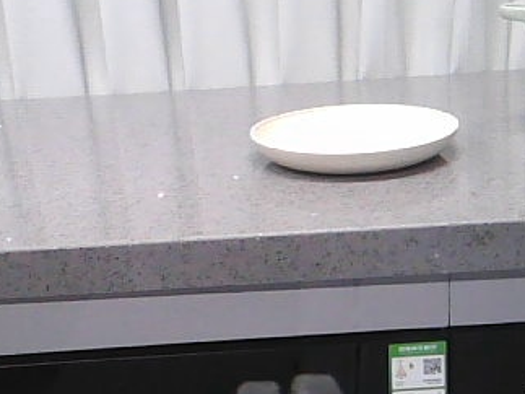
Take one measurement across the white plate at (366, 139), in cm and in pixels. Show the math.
True span ≈ 18.9 cm
Edges: (252, 139), (449, 139)
Span in pixels = 449 - 252 = 197 px
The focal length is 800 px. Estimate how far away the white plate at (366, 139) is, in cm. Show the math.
Depth = focal length · true span / span in pixels = 800 · 18.9 / 197 = 76.8 cm
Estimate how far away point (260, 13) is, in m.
1.17
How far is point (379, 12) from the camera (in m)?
1.15
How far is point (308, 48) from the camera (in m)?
1.17
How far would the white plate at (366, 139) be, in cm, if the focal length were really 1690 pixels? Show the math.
Depth = focal length · true span / span in pixels = 1690 · 18.9 / 197 = 162.1 cm
